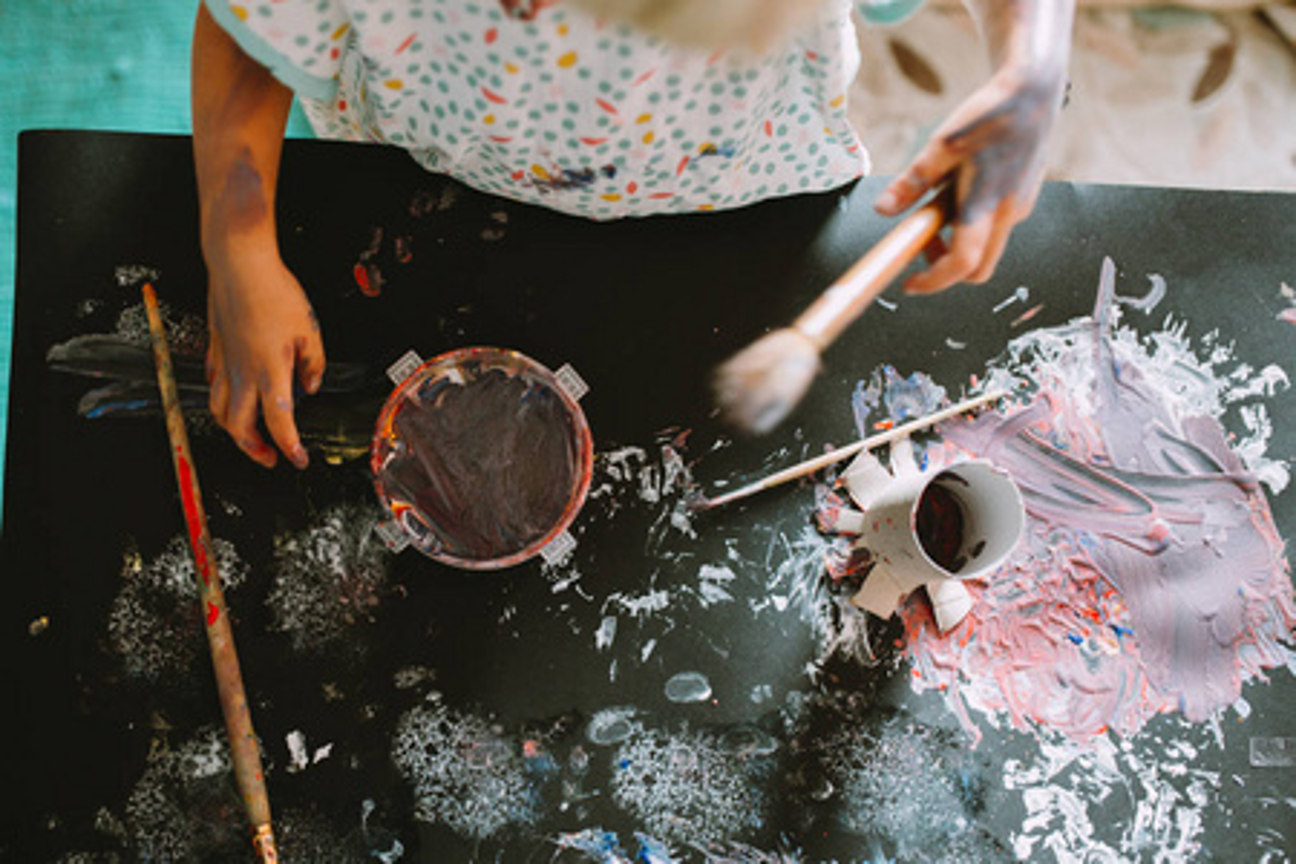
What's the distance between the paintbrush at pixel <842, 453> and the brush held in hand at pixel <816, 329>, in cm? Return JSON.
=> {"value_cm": 6.8}
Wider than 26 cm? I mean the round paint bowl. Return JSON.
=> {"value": false}
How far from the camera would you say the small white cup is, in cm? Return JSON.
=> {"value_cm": 62.1}
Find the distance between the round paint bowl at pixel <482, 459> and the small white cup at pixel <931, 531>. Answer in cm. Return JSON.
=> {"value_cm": 23.2}
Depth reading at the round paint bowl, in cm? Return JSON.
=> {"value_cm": 62.9}
